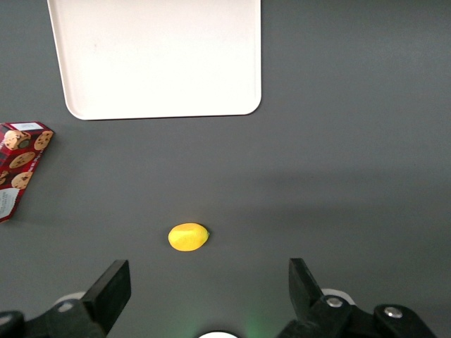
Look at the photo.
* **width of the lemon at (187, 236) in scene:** 5.9 cm
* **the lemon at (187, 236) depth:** 56.1 cm
